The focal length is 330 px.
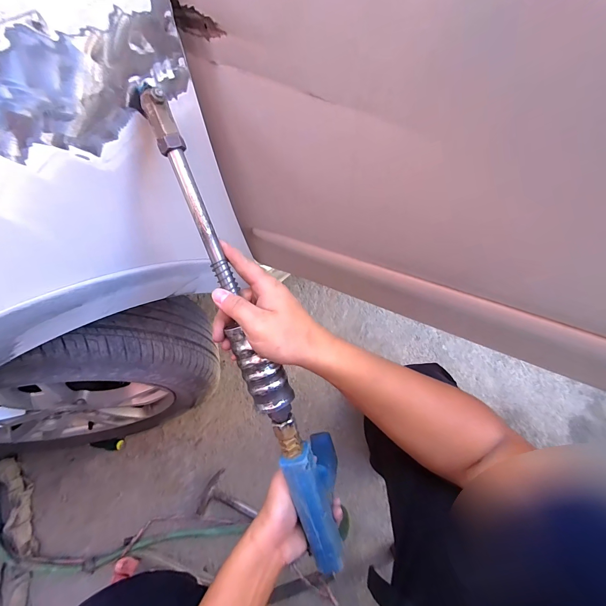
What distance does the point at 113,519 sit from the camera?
0.831 metres

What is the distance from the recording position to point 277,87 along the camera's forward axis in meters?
0.335

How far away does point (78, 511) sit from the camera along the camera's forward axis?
85.4 cm

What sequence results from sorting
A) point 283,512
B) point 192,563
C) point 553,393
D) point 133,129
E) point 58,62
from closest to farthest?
point 58,62 → point 133,129 → point 283,512 → point 192,563 → point 553,393

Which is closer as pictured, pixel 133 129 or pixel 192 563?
pixel 133 129

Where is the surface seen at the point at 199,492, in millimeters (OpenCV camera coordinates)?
(-275, 503, 868)

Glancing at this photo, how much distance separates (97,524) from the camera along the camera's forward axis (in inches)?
32.75

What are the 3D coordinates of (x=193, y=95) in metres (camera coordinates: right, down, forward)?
(-0.117, -0.222, 0.349)

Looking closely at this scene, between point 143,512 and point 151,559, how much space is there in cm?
10.8

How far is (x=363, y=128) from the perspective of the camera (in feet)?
1.090

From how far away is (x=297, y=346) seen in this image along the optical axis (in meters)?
0.320

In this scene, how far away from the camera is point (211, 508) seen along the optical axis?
0.835m

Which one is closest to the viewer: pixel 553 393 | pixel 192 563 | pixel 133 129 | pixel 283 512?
pixel 133 129

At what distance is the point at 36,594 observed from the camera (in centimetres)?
76.9

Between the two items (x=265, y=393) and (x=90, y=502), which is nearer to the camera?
(x=265, y=393)

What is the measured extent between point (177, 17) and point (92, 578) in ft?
3.717

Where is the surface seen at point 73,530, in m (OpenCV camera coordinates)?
(-0.589, 0.583, 0.839)

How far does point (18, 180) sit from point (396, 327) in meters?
0.966

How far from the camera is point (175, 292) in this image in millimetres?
504

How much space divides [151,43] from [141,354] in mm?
412

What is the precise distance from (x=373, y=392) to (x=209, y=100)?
378mm

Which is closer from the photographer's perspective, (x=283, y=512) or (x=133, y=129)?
(x=133, y=129)

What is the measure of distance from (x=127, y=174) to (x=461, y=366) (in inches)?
38.58
